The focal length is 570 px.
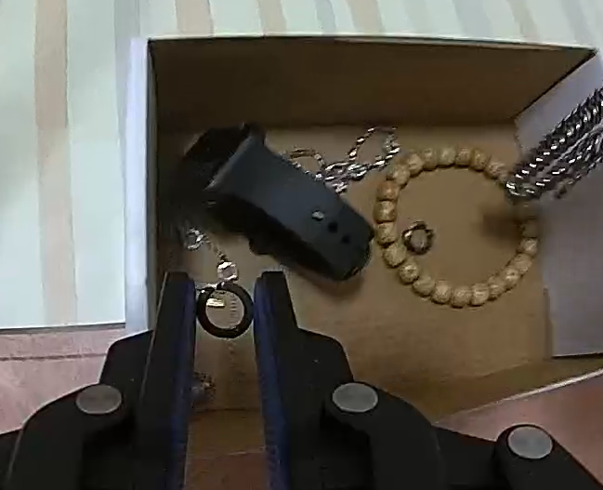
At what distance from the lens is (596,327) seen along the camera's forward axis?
8.45 inches

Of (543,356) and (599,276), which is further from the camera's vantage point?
(543,356)

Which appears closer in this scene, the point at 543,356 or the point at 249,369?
the point at 249,369

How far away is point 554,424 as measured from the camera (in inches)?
9.47

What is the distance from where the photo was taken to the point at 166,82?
0.606ft

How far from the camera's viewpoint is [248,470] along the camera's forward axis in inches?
8.30

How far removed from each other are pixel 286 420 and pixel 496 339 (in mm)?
184

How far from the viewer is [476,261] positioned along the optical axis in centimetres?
24.5

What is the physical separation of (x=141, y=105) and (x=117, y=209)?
7.3 cm

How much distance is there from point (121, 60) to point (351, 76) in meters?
0.10

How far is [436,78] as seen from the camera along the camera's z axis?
8.15 inches

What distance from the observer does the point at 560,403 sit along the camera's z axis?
0.24 meters

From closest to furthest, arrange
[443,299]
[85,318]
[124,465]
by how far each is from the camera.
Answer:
1. [124,465]
2. [85,318]
3. [443,299]

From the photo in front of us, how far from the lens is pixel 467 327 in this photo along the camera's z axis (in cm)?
23.8

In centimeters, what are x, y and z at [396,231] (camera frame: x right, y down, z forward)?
(3.9, -0.5, 23.3)

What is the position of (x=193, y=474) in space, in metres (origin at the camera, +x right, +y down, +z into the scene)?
(-0.038, 0.090, 0.206)

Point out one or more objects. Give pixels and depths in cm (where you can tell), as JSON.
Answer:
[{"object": "wooden bead bracelet", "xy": [458, 225]}, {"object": "thin silver chain", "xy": [356, 160]}, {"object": "heavy silver chain", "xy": [579, 132]}, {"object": "open cardboard box", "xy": [365, 86], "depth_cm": 20.7}, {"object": "black ring pendant", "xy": [226, 315]}, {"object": "black watch strap", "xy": [281, 206], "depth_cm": 17.6}]

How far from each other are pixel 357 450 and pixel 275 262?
0.15 metres
